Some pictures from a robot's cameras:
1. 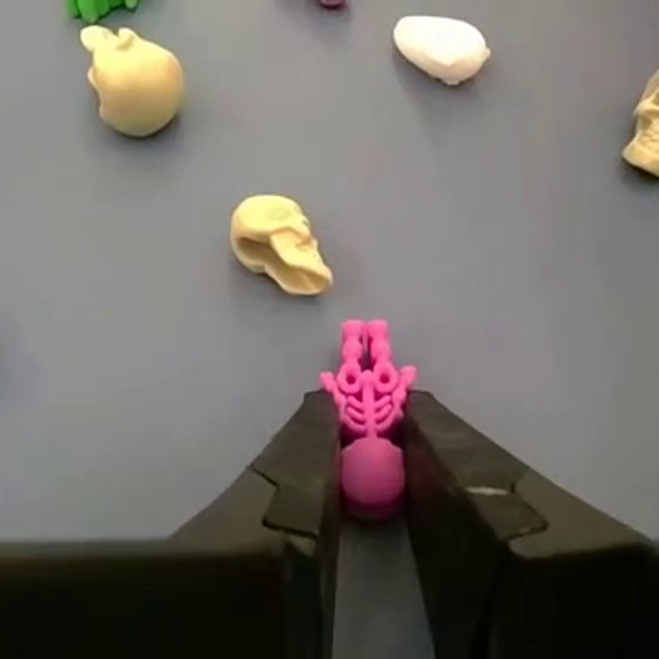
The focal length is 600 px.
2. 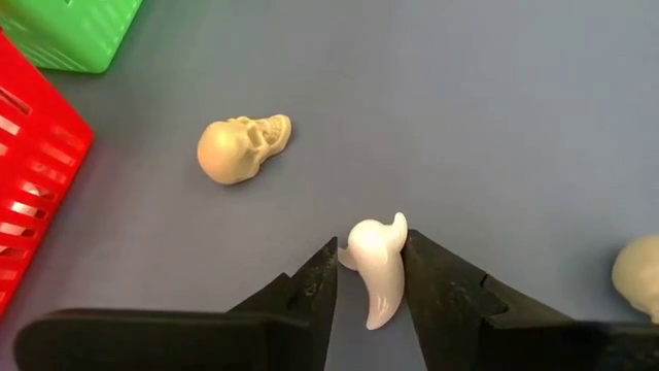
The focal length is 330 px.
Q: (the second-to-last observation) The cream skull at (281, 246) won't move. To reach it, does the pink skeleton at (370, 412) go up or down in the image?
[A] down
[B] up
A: B
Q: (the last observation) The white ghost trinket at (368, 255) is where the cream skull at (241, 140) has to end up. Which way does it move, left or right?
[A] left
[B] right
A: B
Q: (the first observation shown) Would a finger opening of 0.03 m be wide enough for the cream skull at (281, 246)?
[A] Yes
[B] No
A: A
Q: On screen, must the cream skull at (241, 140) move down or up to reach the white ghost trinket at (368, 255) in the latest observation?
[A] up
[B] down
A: B
